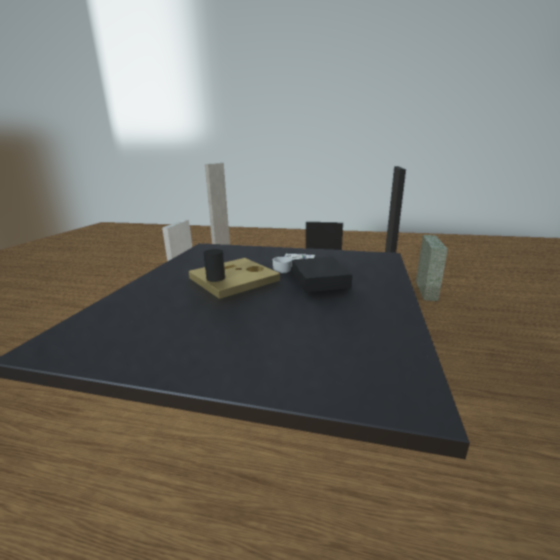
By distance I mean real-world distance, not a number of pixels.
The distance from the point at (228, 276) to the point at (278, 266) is 14.7 cm.
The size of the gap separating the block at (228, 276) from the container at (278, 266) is 2.9 cm.
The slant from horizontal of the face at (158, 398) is 90°.
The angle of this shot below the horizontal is 22°.
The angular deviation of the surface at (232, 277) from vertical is 90°.
